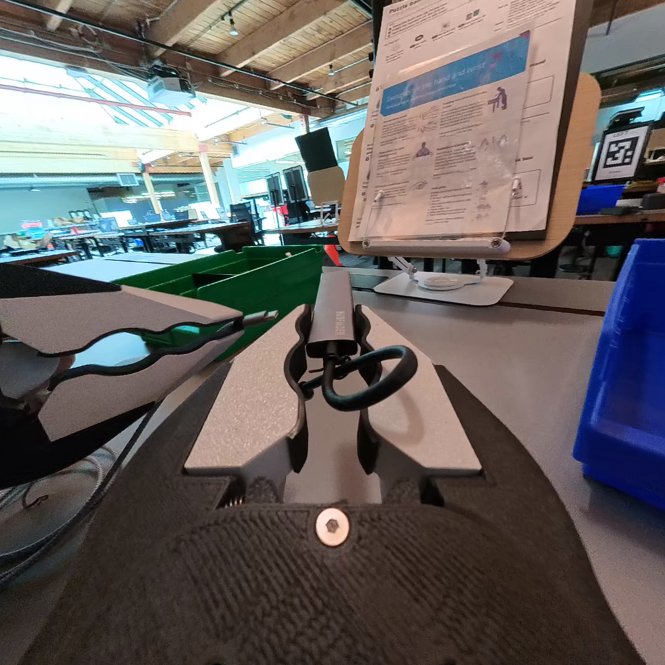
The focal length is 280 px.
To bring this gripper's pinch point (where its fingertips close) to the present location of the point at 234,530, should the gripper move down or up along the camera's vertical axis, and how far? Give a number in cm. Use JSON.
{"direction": "down", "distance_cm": 4.9}

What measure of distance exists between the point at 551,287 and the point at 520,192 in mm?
203

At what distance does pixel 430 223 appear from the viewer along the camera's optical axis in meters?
0.422

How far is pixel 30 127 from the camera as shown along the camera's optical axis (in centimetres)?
446.4

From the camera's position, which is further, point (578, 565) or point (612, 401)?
point (612, 401)

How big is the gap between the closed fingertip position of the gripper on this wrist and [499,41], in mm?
518

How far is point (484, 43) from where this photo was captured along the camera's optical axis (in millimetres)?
403

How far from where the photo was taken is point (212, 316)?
0.160m

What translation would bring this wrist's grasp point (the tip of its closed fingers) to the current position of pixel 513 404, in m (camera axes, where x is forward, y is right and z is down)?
(0.091, 0.157, 0.077)

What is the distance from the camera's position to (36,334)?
0.378 feet

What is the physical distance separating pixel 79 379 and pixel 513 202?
47.1 centimetres

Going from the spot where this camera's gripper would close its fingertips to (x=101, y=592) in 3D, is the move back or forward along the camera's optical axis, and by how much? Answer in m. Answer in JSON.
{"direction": "back", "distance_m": 0.108}

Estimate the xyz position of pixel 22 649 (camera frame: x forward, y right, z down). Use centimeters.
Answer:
(13.2, -14.6, 15.0)

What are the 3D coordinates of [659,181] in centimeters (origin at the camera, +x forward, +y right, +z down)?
(167.7, 196.8, -90.6)

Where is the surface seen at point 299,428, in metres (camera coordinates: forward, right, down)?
(0.072, -0.009, 0.025)

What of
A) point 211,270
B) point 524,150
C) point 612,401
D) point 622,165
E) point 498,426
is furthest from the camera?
point 622,165

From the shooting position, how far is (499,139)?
0.384m

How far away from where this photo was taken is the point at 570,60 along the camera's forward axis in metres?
0.348

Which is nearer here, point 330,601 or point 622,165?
point 330,601

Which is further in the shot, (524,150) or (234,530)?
(524,150)

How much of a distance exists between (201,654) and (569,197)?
479 millimetres

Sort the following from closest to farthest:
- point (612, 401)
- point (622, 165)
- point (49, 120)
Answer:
point (612, 401) < point (622, 165) < point (49, 120)

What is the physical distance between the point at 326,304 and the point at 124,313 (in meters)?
0.097

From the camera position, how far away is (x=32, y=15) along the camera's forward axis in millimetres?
3389

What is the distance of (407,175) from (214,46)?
661.8cm

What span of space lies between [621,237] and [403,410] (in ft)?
5.714

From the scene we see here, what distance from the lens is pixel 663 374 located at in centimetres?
25.4
